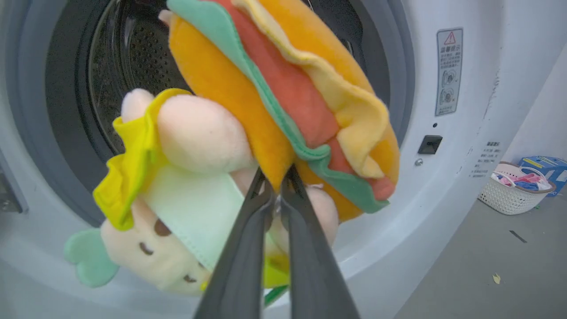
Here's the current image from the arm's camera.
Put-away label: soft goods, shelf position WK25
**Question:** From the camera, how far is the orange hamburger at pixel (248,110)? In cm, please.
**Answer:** around 8.5 centimeters

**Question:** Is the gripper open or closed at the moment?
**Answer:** The gripper's fingers are closed together at their tips, pinching a soft toy.

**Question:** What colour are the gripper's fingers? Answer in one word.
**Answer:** Black

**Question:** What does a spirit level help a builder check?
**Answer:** It helps check whether a surface is perfectly horizontal or vertical.

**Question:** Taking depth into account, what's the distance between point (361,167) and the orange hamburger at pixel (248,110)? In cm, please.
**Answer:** around 5.1 centimeters

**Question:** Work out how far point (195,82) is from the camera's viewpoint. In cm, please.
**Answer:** around 8.8 centimeters

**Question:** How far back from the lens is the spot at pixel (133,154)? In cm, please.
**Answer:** around 8.8 centimeters

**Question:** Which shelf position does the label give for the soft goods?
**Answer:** The label gives shelf position WK25.

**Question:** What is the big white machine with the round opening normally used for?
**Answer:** It is normally used for washing clothes.

